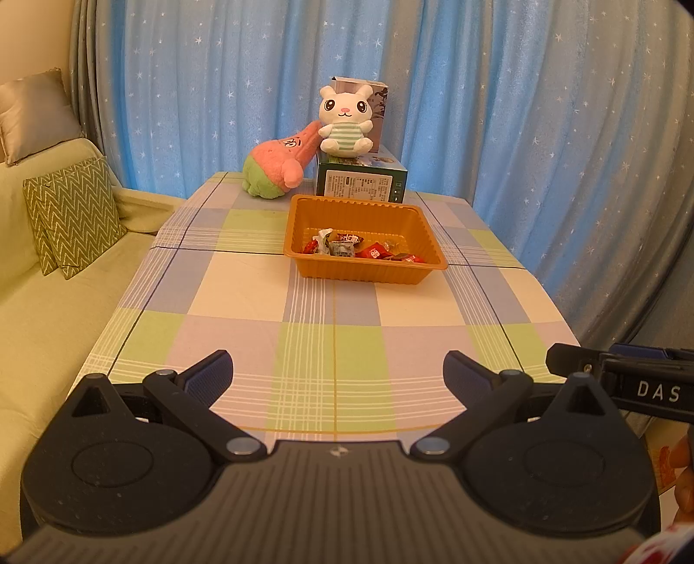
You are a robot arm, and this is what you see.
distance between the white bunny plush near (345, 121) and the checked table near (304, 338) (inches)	20
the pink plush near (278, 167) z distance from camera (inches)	29
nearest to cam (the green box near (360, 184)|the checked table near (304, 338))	checked table
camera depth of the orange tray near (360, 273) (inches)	22
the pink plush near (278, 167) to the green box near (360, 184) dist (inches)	8
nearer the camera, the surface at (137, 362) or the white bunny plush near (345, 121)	surface at (137, 362)
